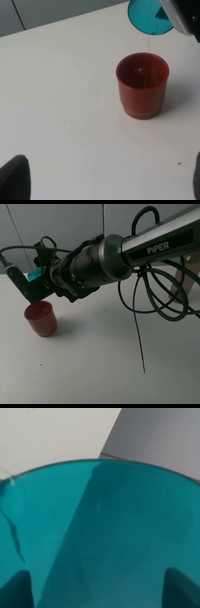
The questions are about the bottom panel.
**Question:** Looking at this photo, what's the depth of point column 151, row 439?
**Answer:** That's 59.5 centimetres.

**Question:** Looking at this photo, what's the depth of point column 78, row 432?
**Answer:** That's 35.2 centimetres.

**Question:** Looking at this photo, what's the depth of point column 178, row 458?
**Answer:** That's 56.4 centimetres.

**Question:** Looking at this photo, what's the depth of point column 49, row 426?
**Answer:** That's 29.6 centimetres.

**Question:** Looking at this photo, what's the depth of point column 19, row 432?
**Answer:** That's 25.8 centimetres.

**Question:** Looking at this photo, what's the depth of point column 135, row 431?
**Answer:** That's 61.1 centimetres.

